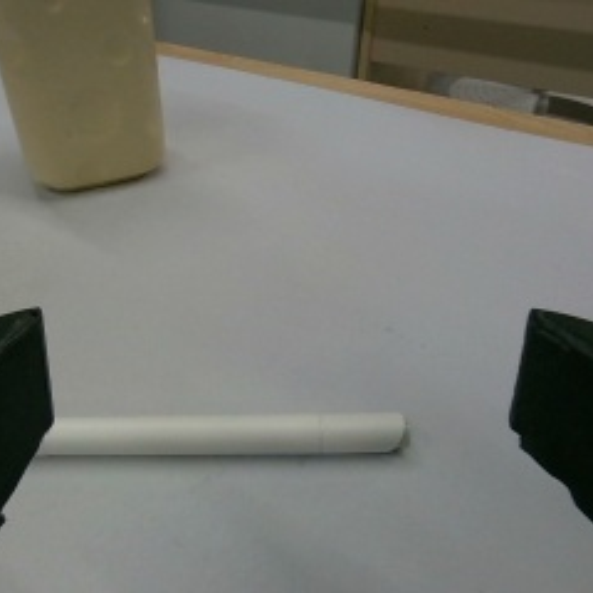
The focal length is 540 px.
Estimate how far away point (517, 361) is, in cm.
20.5
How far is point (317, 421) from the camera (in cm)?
17.6
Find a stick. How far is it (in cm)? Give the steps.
Location: (221, 433)
Endpoints: (222, 415), (222, 455)
Size in the image = 455 - 415 = 40 px
Physical size ~ 1.3 cm
Distance from the camera = focal length * physical size / size in the image = 540 * 1.3 / 40 = 17.6 cm
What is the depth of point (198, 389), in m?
0.199
